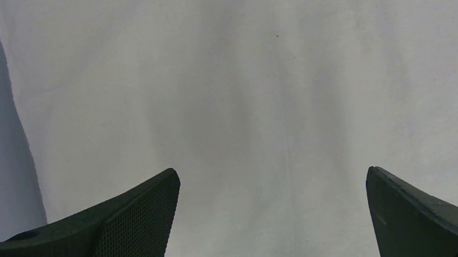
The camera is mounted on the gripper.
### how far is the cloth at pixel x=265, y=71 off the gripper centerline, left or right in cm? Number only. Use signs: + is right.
-0.5

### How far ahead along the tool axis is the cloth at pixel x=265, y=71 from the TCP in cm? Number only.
12.0

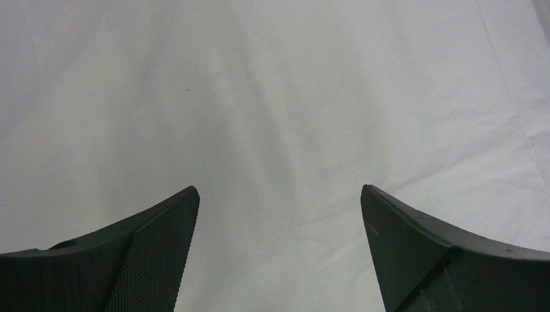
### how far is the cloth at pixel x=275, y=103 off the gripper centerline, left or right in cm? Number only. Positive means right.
-0.4

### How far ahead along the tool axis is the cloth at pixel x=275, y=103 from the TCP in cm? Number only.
14.3

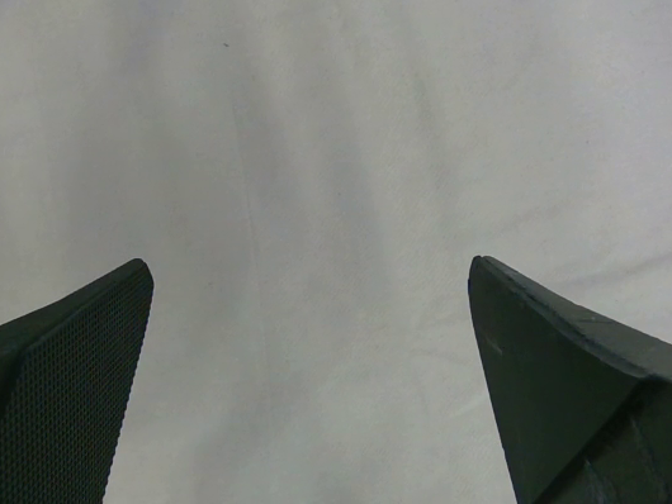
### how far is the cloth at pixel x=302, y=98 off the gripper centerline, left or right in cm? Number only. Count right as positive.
-0.4

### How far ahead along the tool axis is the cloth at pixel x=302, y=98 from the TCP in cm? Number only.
13.6

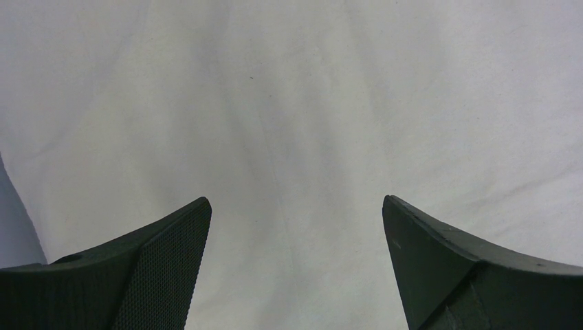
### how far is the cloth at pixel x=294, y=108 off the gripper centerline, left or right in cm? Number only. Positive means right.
-0.2

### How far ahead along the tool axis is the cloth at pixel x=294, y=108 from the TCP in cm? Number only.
11.7

